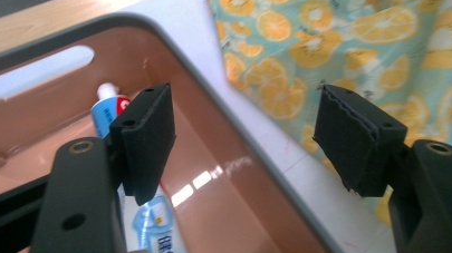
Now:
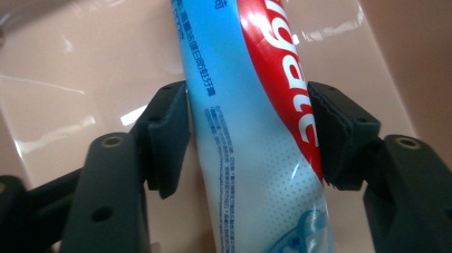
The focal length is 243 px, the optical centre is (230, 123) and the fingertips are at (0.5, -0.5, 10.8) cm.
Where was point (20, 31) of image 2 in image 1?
[18, 155]
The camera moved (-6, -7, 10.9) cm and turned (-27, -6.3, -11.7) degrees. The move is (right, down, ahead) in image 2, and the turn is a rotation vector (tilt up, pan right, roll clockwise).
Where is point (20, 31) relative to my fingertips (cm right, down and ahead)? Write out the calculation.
Match in image 1: (18, 155)
Lens distortion: small
Corrected for the turn = (18, 155) rotated by (27, 6.3, 11.7) degrees = (55, -3)
Shift in x = 55 - 20 = 35 px
Pixels from centre = 55 - 230 = -175 px
Depth = (focal length · move right - pixels from centre · move ahead) / shift = (243 · (-6) - (-175) · 10.9) / 35 = (-1458 - (-1907.5)) / 35 = 449.5 / 35 = 12.8 cm
Right of the camera = (x - centre x) · depth / focal length = (20 - 230) · 12.8 / 243 = -11.1 cm
Down from the camera = (y - centre y) · depth / focal length = (31 - 123) · 12.8 / 243 = -4.8 cm
Offset = (right, down, depth) - fingertips = (-11.1, -4.8, 12.8) - (0.5, -0.5, 10.8) = (-11.6, -4.3, 2.0) cm
If I closed now, would that point be between the fingertips? no
